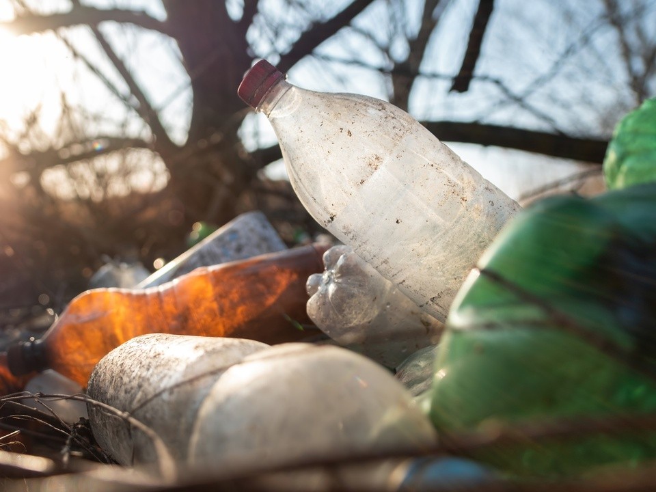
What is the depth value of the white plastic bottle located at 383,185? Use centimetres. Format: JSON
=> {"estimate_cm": 48.0}
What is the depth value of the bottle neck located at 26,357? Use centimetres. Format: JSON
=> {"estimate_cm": 55.2}
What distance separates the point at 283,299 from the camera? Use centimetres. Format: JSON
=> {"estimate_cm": 58.1}
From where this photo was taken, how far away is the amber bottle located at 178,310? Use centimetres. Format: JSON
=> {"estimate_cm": 57.7}
